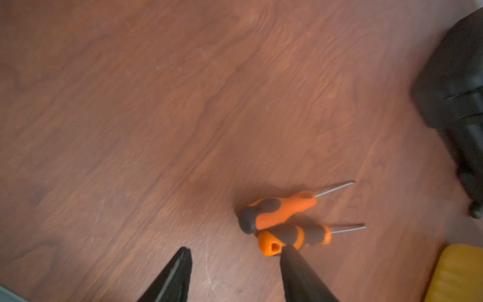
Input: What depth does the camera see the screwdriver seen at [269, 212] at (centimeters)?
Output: about 14.6 centimeters
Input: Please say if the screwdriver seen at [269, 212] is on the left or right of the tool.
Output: right
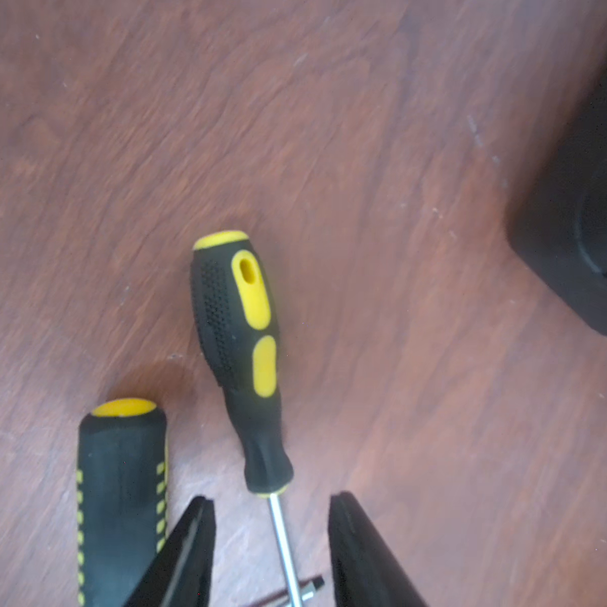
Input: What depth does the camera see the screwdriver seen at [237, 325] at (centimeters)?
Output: about 10.3 centimeters
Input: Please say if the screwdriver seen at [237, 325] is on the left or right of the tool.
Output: left
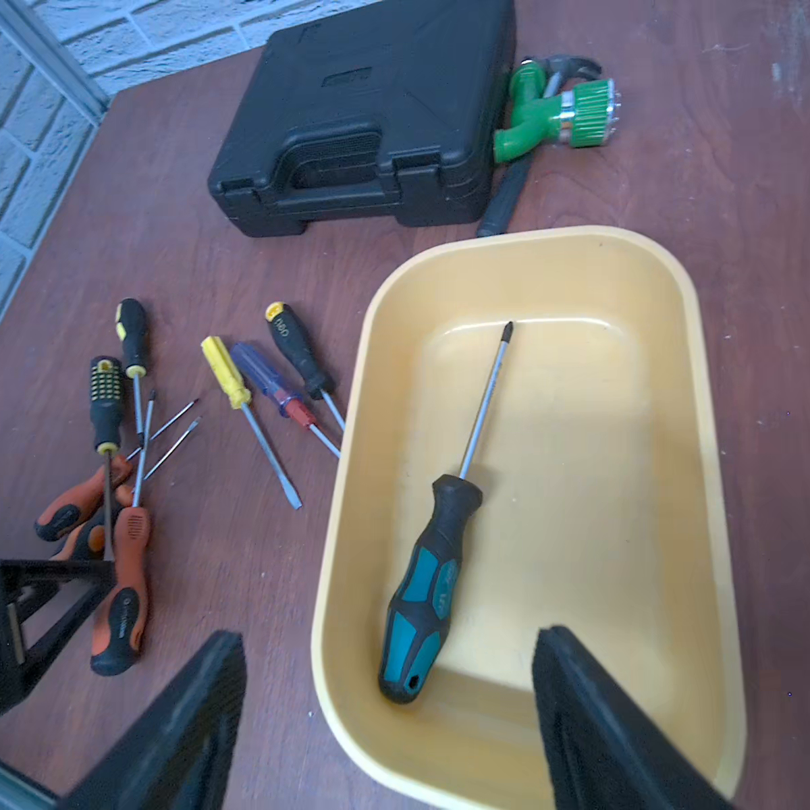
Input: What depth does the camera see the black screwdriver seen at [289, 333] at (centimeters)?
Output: about 34.5 centimeters
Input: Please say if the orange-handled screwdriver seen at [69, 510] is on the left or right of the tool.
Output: left
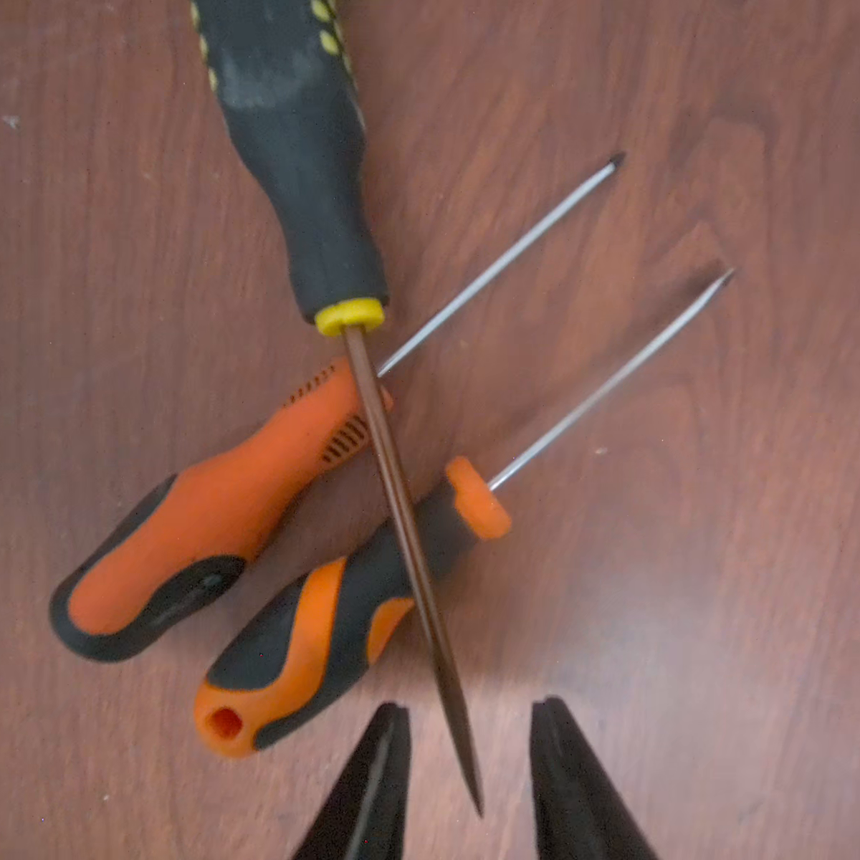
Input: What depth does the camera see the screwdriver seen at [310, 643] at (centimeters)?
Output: about 9.8 centimeters
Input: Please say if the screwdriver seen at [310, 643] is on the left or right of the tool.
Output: left
